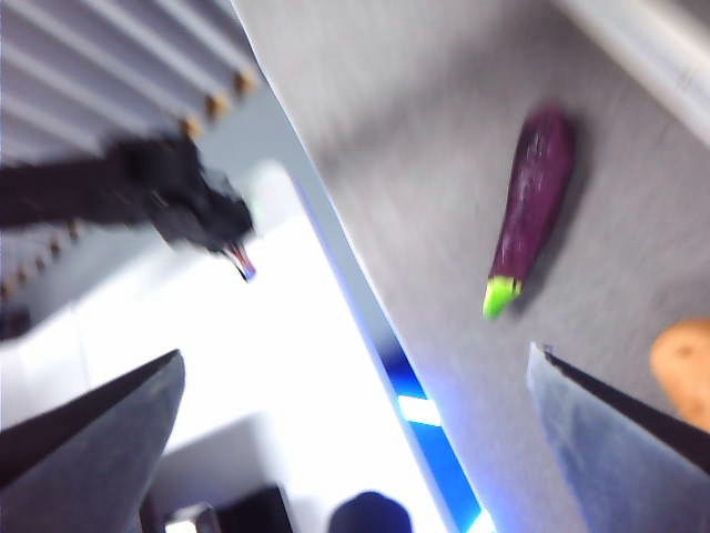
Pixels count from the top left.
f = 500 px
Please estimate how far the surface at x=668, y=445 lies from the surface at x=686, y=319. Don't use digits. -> Thirty centimetres.
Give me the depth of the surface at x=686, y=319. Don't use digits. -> Thirty-three centimetres.
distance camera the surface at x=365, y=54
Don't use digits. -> Fifty-one centimetres.
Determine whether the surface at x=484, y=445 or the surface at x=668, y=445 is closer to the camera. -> The surface at x=668, y=445.
